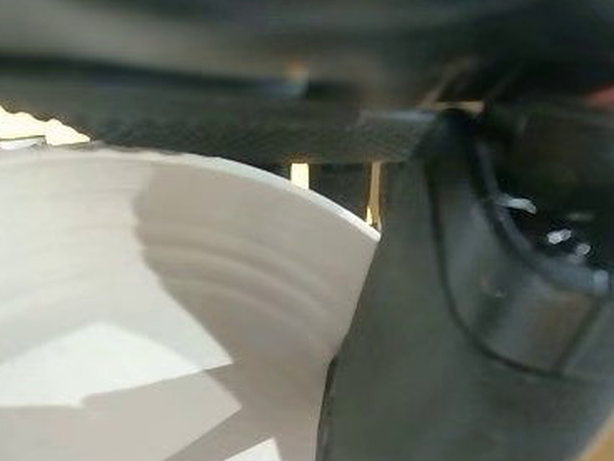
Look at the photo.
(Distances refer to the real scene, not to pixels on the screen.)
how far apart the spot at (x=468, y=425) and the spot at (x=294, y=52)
Best guess: 5.3 centimeters.

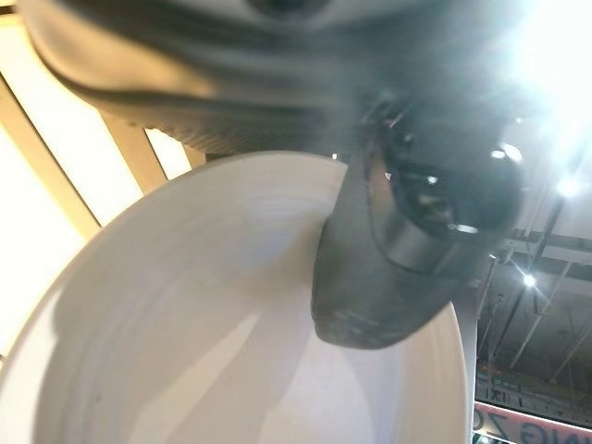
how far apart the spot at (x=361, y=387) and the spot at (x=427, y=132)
Best guess: 11.4 centimeters.

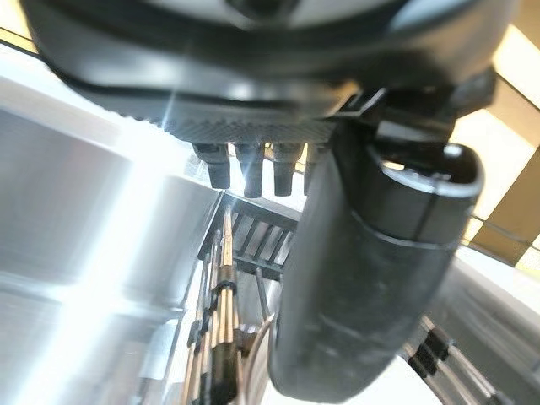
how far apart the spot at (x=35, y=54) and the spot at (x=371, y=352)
Best guess: 39.7 centimeters.

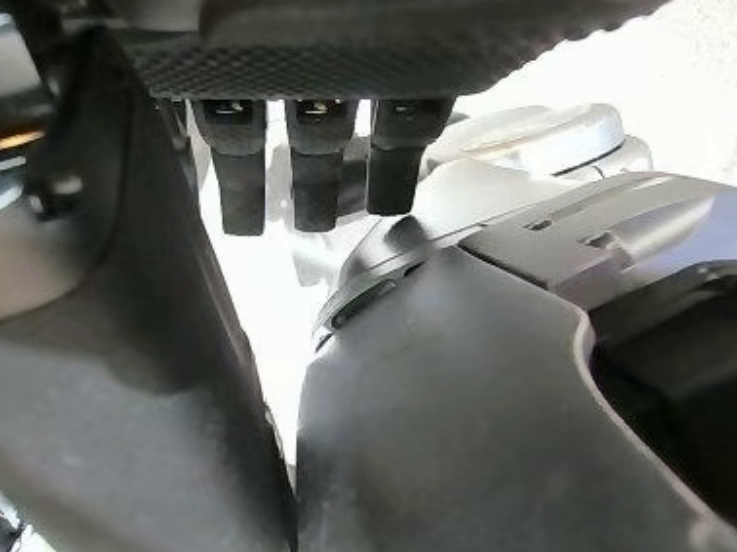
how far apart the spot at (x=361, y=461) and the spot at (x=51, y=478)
Best guess: 3.8 centimeters.

